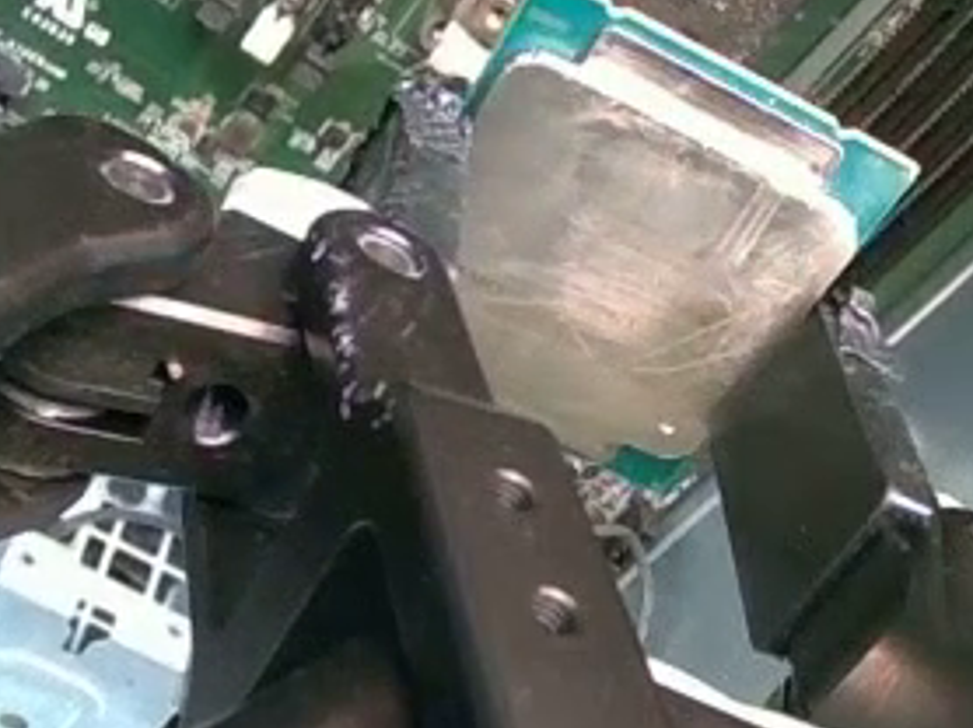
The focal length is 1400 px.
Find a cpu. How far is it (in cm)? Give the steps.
Pixel: (638, 232)
Opposite edges: (467, 154), (787, 327)
Apparent size = √((787 - 467)² + (327 - 154)²) = 364 px
Real size ≈ 3.9 cm
Distance = focal length × real size / apparent size = 1400 × 3.9 / 364 = 15.0 cm
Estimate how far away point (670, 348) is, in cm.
15.2
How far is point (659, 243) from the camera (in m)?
0.145
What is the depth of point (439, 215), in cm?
12.8
